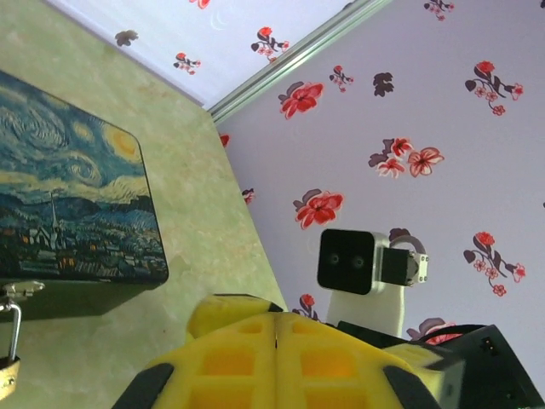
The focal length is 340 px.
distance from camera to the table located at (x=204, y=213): 59.5 cm.
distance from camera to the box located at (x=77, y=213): 25.9 cm.
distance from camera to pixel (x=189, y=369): 6.2 cm.
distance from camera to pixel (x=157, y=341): 37.2 cm.
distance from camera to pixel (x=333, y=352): 7.1 cm.
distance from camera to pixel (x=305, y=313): 74.2 cm.
